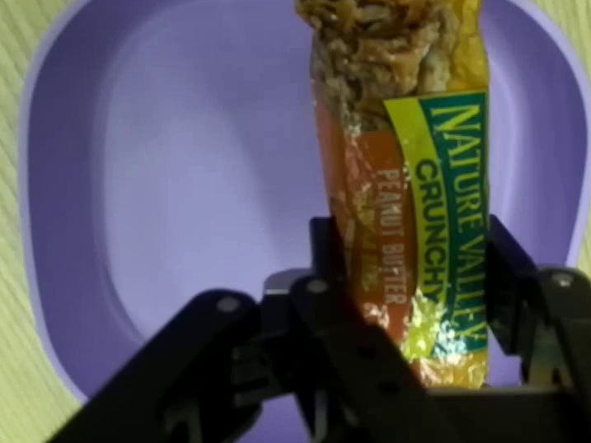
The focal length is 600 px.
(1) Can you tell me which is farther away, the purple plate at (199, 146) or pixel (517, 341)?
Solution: purple plate at (199, 146)
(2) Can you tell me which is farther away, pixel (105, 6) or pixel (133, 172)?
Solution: pixel (133, 172)
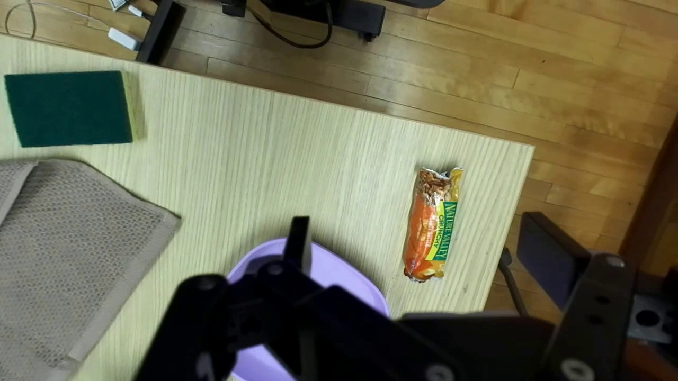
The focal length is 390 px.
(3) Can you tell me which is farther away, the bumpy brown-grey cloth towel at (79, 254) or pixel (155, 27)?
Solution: pixel (155, 27)
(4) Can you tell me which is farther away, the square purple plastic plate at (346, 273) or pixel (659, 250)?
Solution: pixel (659, 250)
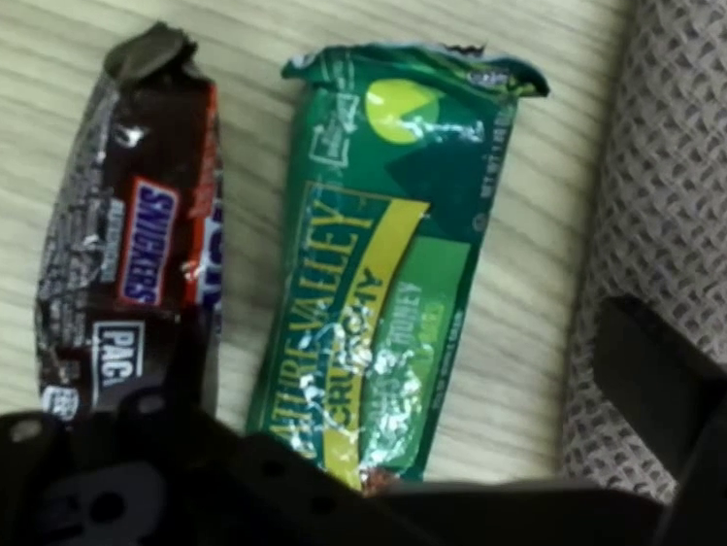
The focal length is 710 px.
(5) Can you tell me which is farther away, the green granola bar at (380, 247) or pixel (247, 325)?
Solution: pixel (247, 325)
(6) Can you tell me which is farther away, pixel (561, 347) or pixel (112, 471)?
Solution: pixel (561, 347)
